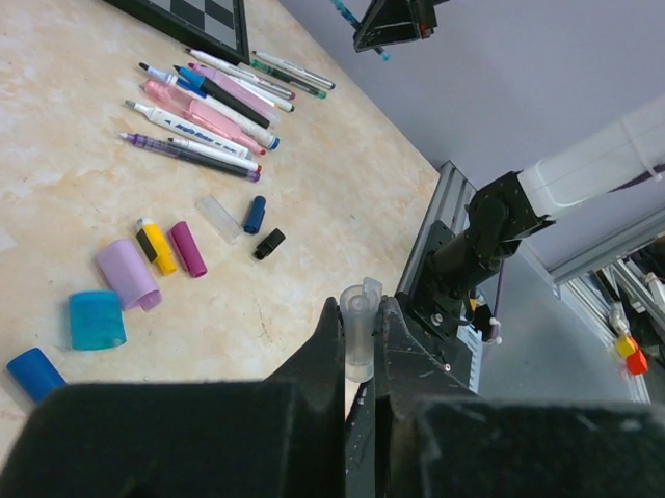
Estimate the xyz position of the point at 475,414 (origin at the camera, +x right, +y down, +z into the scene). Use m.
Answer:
(0.011, 0.012, 0.032)

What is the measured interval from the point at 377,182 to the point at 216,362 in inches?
13.74

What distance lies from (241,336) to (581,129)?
640 mm

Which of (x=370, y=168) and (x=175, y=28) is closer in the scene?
(x=175, y=28)

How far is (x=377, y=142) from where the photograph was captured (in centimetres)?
64.2

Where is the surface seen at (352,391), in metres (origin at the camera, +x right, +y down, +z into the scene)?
(0.004, 0.024, 0.076)

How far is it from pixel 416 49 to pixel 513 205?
1.249ft

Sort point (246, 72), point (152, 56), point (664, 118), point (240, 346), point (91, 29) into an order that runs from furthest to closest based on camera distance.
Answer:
point (246, 72) → point (152, 56) → point (91, 29) → point (664, 118) → point (240, 346)

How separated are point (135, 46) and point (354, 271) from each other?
290 millimetres

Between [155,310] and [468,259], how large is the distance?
1.089 feet

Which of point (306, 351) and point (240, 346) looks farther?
point (240, 346)

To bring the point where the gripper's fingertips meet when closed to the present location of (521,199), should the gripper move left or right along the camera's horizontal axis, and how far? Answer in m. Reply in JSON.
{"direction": "right", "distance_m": 0.180}

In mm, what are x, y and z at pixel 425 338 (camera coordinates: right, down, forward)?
(97, 93, 460)

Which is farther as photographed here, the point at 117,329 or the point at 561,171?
the point at 561,171

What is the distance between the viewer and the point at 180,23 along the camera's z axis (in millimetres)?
446

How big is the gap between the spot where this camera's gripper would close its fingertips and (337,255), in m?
0.296

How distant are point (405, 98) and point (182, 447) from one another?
2.561 feet

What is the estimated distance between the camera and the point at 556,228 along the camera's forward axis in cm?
78.2

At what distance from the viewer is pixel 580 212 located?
75.3 cm

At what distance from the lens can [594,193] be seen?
408 millimetres

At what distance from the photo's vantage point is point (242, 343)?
0.324m

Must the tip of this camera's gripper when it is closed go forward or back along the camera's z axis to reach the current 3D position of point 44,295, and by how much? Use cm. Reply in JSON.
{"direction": "forward", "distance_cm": 11.1}

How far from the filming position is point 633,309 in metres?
1.186

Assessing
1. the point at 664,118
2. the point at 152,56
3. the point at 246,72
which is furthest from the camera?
the point at 246,72

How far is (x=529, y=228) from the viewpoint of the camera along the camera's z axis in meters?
0.439

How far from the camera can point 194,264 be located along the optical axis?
0.323 meters

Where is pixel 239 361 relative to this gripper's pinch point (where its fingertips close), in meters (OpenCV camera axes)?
(-0.075, 0.058, 0.166)
